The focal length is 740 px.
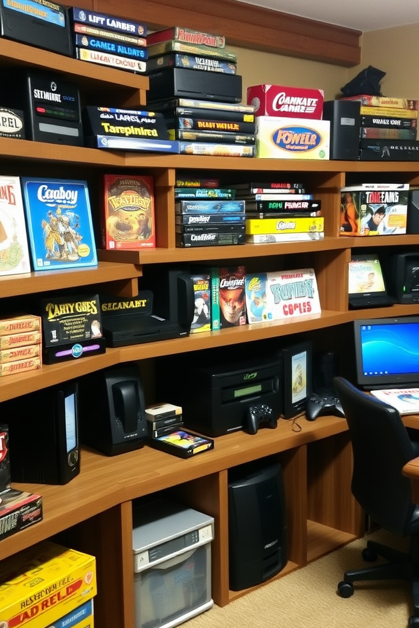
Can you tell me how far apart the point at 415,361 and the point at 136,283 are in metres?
1.52

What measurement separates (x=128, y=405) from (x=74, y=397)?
276 mm

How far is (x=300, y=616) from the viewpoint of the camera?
2.81 metres

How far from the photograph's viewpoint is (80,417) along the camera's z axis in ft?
9.24

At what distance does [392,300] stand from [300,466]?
40.4 inches

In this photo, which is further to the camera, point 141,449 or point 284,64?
point 284,64

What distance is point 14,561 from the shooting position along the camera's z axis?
7.85ft

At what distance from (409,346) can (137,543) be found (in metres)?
1.61

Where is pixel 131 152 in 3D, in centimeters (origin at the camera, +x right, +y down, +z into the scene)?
(-27, -56, 256)

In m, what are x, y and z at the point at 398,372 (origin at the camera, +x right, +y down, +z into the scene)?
(0.88, 0.27, 3.43)

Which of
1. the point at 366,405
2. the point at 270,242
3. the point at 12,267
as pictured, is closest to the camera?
the point at 12,267

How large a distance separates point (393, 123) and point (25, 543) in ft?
8.40

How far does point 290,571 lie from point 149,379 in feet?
3.32

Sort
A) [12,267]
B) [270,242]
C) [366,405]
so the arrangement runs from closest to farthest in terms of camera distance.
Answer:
1. [12,267]
2. [366,405]
3. [270,242]

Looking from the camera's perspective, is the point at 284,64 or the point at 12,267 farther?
the point at 284,64

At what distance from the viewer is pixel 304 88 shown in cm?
327

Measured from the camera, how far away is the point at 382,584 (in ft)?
10.1

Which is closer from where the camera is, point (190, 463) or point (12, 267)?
point (12, 267)

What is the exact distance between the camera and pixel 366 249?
379 centimetres

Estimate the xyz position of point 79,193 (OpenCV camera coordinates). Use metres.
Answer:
(-0.44, -0.41, 2.52)

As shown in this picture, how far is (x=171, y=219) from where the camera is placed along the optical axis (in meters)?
2.77

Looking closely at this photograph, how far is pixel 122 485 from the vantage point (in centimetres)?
247

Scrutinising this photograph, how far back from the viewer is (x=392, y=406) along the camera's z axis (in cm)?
284
